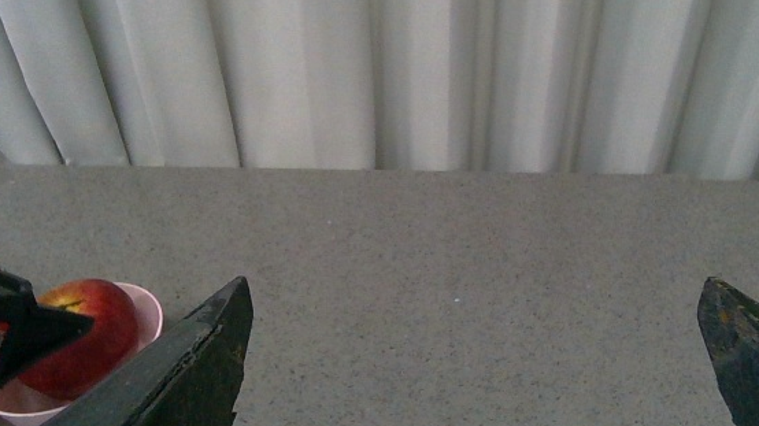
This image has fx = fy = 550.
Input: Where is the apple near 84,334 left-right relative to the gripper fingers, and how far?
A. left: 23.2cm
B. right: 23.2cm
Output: A
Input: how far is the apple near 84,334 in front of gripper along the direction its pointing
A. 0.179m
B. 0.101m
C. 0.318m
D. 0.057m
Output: A
